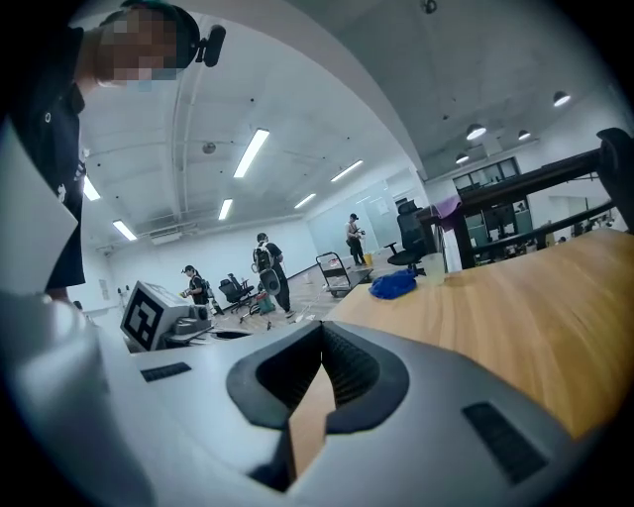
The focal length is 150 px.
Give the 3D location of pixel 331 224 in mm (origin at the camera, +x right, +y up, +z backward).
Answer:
(431, 983, -6391)

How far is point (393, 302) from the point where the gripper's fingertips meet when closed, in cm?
46.3

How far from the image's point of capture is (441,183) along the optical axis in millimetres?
4966

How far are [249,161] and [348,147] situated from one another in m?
3.393

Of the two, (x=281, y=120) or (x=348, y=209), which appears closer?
(x=281, y=120)

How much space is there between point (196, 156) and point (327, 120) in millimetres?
3016

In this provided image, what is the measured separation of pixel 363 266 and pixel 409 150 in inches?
118.71

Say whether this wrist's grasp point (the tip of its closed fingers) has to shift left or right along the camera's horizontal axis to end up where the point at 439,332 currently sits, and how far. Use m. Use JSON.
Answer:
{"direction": "right", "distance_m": 0.273}

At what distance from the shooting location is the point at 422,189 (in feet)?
13.076

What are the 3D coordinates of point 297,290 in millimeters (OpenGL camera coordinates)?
(-674, -1243, -4107)

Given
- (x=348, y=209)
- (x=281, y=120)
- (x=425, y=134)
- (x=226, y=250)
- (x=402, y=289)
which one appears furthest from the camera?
(x=348, y=209)

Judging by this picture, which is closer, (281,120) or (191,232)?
(281,120)

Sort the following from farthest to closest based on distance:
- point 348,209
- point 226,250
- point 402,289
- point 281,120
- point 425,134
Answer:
1. point 348,209
2. point 226,250
3. point 425,134
4. point 281,120
5. point 402,289

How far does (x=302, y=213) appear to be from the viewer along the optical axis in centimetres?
678.4

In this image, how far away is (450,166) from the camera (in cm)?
452.8

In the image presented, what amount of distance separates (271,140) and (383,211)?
407.4cm

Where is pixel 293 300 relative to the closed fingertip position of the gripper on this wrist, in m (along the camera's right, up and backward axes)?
(-0.643, -1.208, -3.247)

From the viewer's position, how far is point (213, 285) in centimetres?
426.2

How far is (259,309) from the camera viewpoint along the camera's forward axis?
3.394 m

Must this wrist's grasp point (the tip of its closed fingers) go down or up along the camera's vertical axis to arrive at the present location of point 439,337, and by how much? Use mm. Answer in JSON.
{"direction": "down", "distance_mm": 144}

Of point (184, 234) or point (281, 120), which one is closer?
point (281, 120)

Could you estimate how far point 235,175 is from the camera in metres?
2.458

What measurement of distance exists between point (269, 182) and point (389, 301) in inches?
205.86

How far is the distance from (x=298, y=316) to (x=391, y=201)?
14.801 feet

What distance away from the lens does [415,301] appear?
41.3cm

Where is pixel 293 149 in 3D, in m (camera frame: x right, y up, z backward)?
(-0.744, 2.631, -3.552)

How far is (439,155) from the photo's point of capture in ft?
15.271
